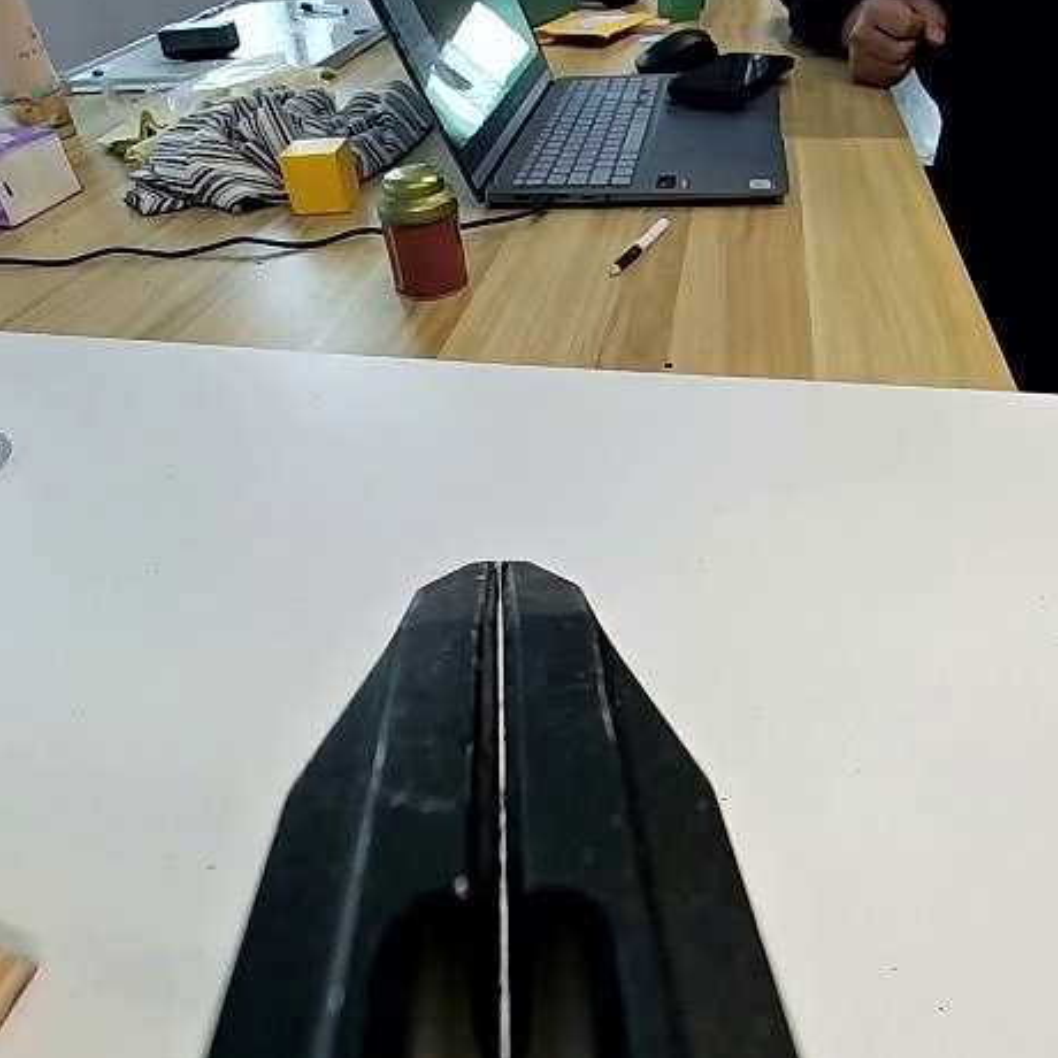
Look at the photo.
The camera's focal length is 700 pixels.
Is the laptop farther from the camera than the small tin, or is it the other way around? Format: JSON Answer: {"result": "laptop"}
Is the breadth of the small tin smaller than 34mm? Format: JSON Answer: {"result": false}
